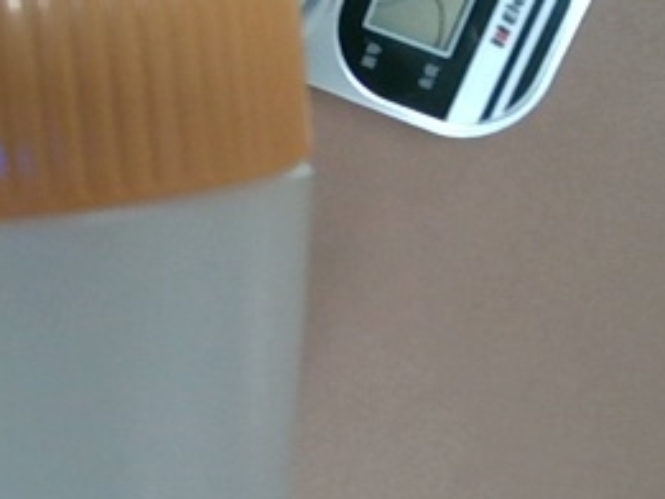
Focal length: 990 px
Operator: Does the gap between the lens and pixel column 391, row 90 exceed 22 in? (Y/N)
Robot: N
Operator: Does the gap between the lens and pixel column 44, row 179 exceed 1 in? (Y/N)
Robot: Y
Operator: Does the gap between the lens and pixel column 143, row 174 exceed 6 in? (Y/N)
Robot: N
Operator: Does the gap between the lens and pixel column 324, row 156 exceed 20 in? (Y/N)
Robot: N
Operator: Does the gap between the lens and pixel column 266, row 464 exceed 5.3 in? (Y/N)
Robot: Y
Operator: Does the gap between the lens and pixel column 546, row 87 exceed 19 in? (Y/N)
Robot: N
